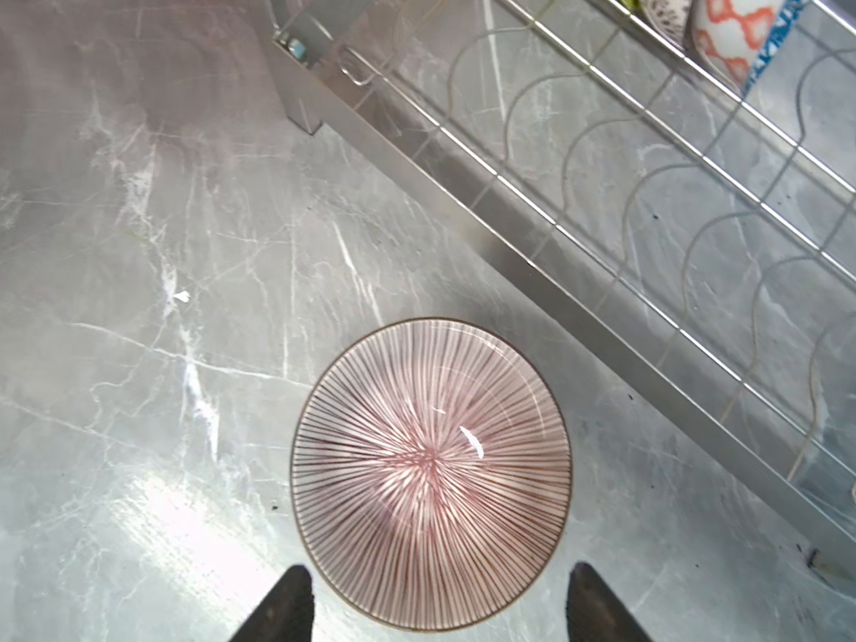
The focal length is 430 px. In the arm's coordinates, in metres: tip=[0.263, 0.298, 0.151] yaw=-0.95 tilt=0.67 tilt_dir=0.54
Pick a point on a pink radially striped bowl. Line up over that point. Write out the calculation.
Pink radially striped bowl: pixel (430, 473)
Going straight down, the gripper lands at: (426, 504)
Error right in the image ≈ 0.003 m
Error up in the image ≈ 0.014 m
Image right, in the arm's axes = (cos(yaw), sin(yaw)) = (cos(-0.95), sin(-0.95)) = (0.582, -0.813)
Image up, in the arm's axes = (-sin(yaw), cos(yaw)) = (0.813, 0.582)
Move = error right · image right + error up · image up = 0.003 · (0.582, -0.813) + 0.014 · (0.813, 0.582) = (0.013, 0.006) m
New position = tip + move = (0.263, 0.298) + (0.013, 0.006) = (0.276, 0.304) m
Distance to move = √(0.013² + 0.006²) = 0.014 m
Already lined up (within 0.02 m)? 0.014 < 0.02, so yes
